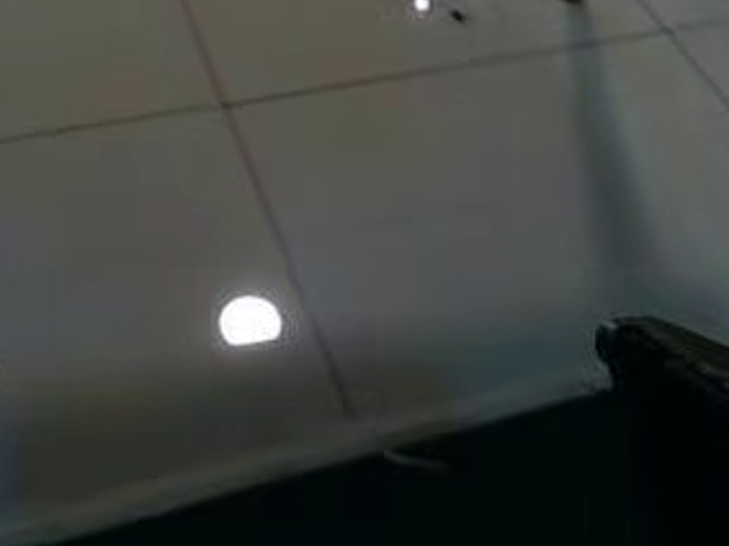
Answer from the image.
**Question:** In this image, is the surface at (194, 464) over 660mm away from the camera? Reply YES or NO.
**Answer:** YES

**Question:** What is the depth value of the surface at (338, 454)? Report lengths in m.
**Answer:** 0.931m

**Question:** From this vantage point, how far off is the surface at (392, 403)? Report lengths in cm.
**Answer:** 96.9cm

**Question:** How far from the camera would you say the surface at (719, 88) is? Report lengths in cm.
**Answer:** 127.2cm

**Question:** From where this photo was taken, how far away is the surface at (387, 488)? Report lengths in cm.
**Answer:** 91.3cm

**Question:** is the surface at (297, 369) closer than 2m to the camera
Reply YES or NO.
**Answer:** YES

